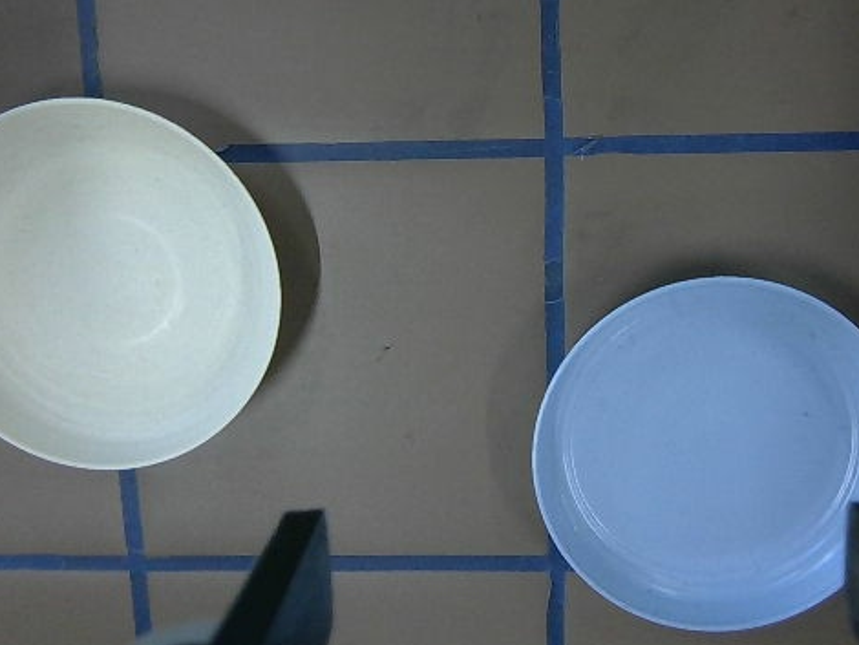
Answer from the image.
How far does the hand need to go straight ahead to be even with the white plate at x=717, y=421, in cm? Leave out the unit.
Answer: 30.6
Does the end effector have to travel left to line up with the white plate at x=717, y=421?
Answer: no
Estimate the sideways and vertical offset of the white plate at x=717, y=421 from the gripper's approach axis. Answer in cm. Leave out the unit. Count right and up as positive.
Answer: (9.7, -8.9)
